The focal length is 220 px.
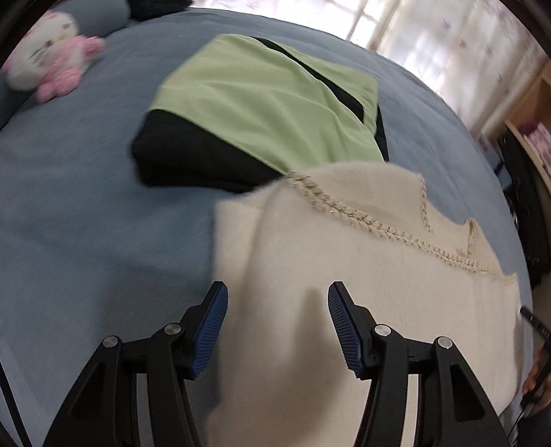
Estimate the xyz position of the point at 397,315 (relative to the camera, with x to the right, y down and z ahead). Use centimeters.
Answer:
(10.0, 7.5, 15.2)

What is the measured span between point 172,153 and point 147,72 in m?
0.24

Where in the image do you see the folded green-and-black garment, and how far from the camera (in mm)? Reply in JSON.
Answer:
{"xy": [262, 105], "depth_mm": 204}

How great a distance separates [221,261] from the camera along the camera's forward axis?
145mm

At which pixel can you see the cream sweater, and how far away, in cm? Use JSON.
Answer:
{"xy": [367, 293], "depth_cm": 15.4}

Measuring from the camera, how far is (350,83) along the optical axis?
0.29m

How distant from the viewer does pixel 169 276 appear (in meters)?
0.14

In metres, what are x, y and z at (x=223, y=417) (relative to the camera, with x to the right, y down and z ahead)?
(-0.033, 0.122, 0.098)

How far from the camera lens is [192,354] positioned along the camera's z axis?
6.5cm

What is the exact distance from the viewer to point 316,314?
0.14m

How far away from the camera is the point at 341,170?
0.19 meters

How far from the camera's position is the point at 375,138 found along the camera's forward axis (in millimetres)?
256

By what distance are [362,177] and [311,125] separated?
0.250 ft

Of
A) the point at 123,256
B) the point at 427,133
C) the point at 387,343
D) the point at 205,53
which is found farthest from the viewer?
the point at 427,133

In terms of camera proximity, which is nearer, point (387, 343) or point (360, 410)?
point (387, 343)

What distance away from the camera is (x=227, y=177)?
0.18 m

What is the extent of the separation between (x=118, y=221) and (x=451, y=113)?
1159 millimetres

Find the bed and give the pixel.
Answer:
(77, 220)

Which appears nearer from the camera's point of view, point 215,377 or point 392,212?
point 215,377

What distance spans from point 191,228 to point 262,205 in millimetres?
58
